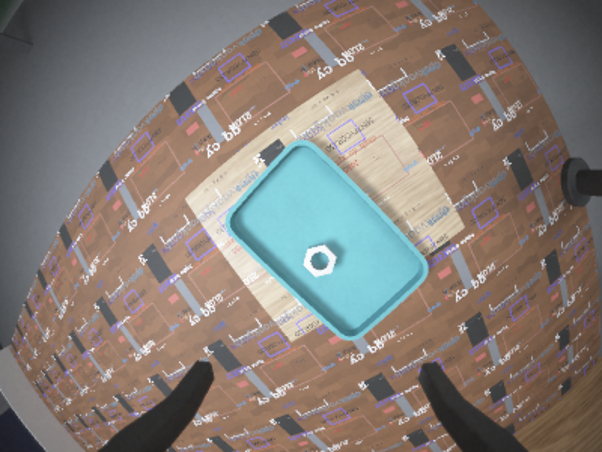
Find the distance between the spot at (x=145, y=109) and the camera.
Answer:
About 114.6 centimeters.
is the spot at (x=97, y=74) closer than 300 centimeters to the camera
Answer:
Yes.
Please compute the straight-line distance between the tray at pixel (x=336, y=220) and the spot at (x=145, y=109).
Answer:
About 131.0 centimeters.
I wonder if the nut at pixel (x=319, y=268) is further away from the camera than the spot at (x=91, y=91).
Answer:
No.
